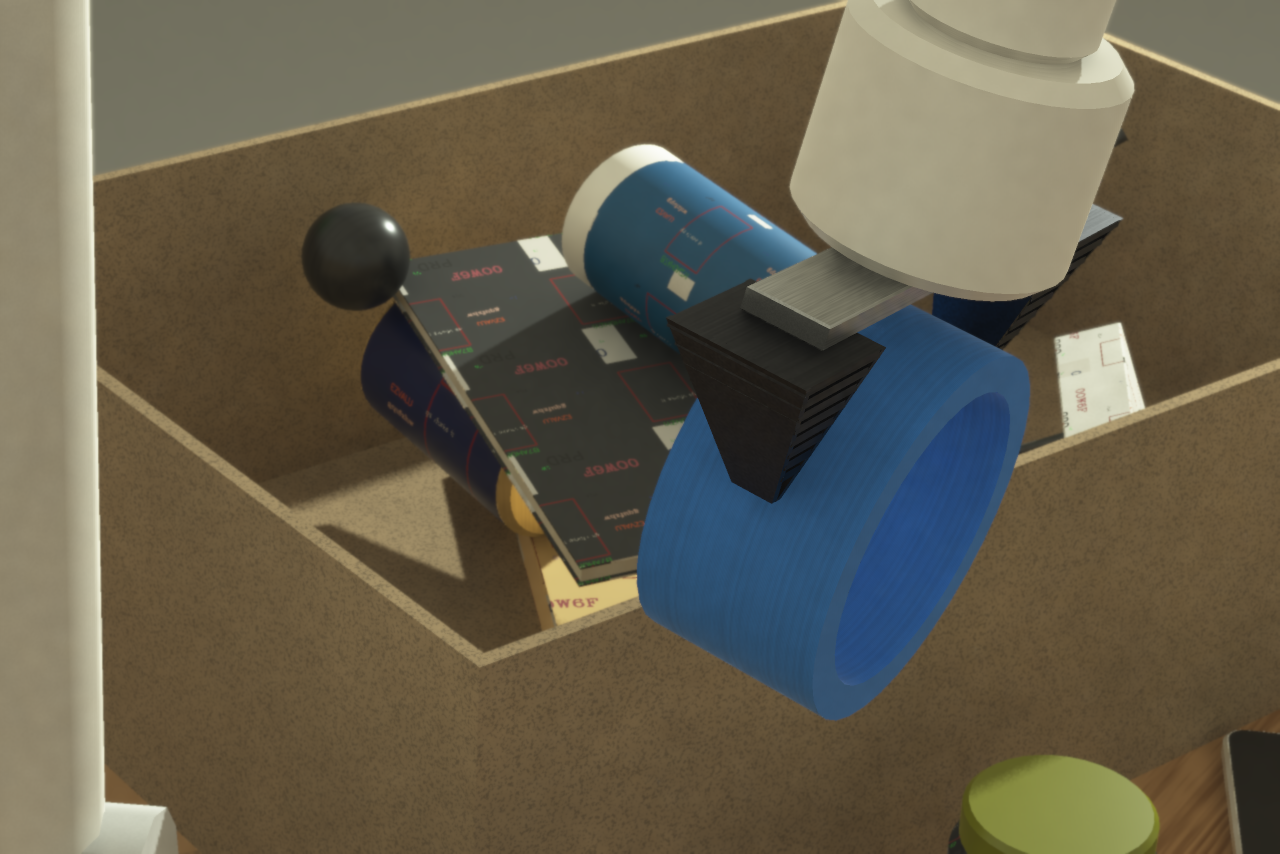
Question: Taking depth into account, what's the distance between pixel [1130, 595] and the ball located at [355, 256]? In m, please.
Answer: Approximately 0.4m

Question: Pixel [520, 554] — depth? In m, please.
Answer: Approximately 1.3m

Question: what is distance of the ball located at [355, 256] to the camera
In m, please.
Answer: Approximately 1.2m

Question: Compare the depth of pixel [1045, 499] and pixel [1202, 235]. Which is farther?
Answer: Pixel [1202, 235]

Question: How much distance separates the camera from pixel [1130, 595]? In m, please.
Answer: Approximately 1.1m

